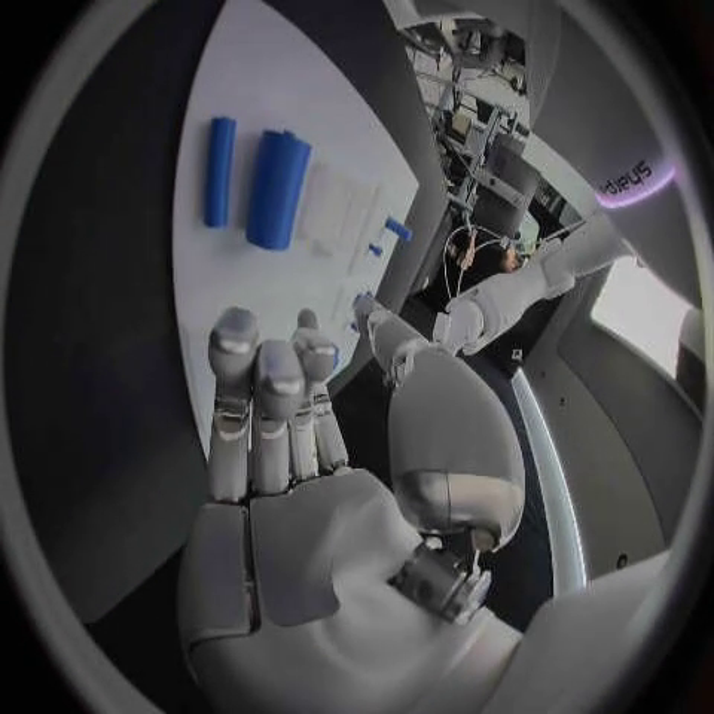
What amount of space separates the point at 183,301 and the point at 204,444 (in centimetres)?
14.8

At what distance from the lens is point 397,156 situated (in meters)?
0.223

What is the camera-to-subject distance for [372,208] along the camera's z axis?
0.241 m

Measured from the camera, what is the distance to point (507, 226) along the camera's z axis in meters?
0.906

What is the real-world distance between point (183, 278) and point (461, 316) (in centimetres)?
45.2

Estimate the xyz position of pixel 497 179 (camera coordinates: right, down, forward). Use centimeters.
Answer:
(87.1, -85.0, 83.5)

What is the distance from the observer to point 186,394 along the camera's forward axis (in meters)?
0.140

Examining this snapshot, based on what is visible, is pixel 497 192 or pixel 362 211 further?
pixel 497 192

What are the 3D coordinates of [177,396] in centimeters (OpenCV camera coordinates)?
(-15.2, 2.9, 13.1)

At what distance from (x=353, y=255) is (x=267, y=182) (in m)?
0.185

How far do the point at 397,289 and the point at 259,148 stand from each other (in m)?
0.540

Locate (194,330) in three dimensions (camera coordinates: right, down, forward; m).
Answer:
(-0.121, -0.015, 0.123)

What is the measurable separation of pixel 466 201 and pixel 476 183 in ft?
0.407

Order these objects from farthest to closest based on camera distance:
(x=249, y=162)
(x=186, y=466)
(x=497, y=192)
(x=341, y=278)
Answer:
(x=497, y=192), (x=341, y=278), (x=186, y=466), (x=249, y=162)

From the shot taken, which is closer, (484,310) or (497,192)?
(484,310)

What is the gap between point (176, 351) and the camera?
115mm

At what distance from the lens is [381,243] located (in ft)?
1.044

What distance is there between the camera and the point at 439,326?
39.6cm

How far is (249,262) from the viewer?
140 millimetres

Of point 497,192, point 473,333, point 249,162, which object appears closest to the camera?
point 249,162

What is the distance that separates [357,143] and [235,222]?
0.453 feet

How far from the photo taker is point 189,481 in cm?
19.0

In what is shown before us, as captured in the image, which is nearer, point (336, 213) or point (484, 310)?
point (336, 213)
